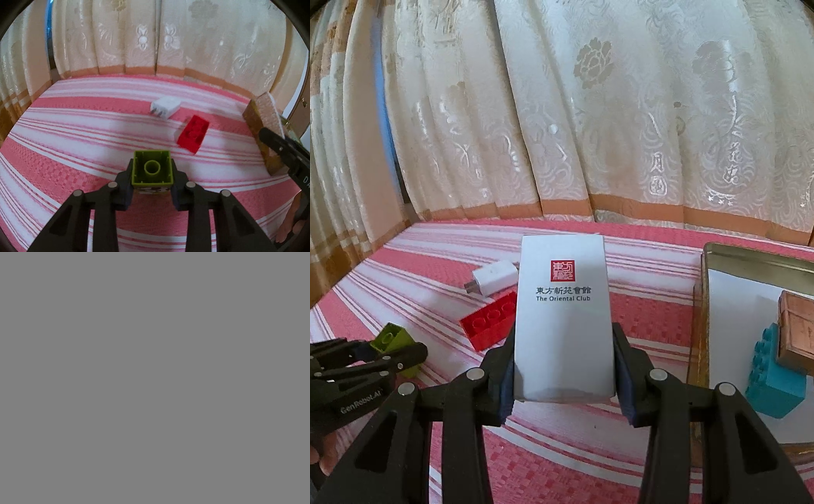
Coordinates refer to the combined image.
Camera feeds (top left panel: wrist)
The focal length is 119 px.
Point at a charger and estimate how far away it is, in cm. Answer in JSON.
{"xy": [166, 107], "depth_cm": 19.0}
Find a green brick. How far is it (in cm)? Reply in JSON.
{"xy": [152, 169], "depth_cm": 10.1}
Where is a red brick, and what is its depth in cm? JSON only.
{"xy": [192, 133], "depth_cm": 15.6}
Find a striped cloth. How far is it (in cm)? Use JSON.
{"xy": [77, 135], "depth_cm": 16.2}
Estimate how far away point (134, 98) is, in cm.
24.4
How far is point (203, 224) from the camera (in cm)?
4.2
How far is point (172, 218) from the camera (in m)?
0.10
